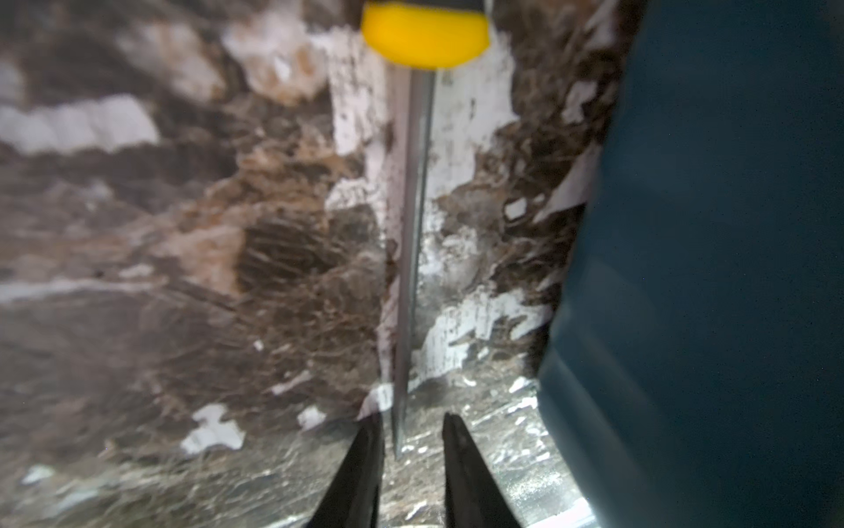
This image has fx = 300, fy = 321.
**Robot, is the yellow-handled file at (410, 228) under 3.7 centimetres from your finger tips?**
no

